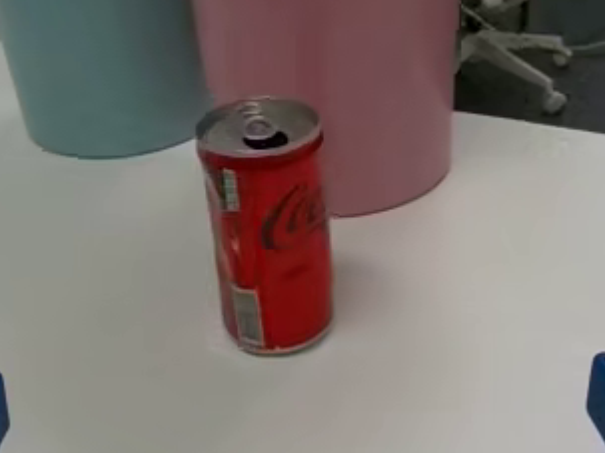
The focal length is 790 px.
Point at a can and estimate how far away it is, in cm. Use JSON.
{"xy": [266, 252], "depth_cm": 31.9}
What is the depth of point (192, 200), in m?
0.477
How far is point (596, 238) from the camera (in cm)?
41.0
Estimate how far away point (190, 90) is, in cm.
53.7
